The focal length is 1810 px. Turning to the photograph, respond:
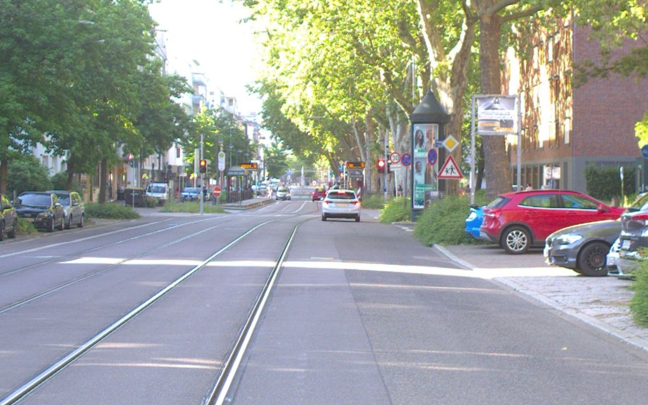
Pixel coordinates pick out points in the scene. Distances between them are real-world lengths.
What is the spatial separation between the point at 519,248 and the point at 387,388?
28.8m

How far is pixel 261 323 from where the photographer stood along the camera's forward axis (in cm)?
2025

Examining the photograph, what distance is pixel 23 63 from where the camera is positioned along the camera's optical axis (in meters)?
64.4

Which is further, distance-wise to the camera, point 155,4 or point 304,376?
point 155,4

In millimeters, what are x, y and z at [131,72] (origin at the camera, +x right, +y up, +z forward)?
(-8106, 5440, 76032)

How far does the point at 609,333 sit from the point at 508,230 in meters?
22.3

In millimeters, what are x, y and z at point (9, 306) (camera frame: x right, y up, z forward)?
(-3864, -1270, 22214)

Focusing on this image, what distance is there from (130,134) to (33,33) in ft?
62.9

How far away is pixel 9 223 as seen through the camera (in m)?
52.6

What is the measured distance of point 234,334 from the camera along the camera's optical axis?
61.0 feet

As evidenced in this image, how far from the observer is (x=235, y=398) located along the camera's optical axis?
13.3 meters

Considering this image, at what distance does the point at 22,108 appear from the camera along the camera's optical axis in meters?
59.7

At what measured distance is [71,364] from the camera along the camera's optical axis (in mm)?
15408

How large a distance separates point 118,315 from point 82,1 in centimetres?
4292

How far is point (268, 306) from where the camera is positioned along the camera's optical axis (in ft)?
75.8

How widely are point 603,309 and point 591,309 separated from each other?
1.23 ft

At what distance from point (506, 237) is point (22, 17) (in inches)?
974

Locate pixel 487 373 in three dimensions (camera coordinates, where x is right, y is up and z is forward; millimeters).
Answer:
(1372, -1425, 15160)

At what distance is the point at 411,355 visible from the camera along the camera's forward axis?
16.5 metres
